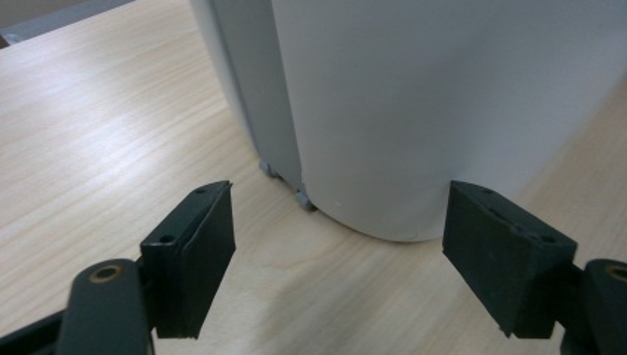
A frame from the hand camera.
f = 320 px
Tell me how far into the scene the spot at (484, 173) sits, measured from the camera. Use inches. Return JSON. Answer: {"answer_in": 4.0}
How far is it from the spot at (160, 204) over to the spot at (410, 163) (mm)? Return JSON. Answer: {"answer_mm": 129}
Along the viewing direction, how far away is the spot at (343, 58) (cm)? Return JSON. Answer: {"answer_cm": 7.7}
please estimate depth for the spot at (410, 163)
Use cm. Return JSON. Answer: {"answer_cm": 11.0}
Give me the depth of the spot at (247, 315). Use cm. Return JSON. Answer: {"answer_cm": 13.0}
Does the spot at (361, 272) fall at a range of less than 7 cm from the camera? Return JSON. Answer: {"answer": false}
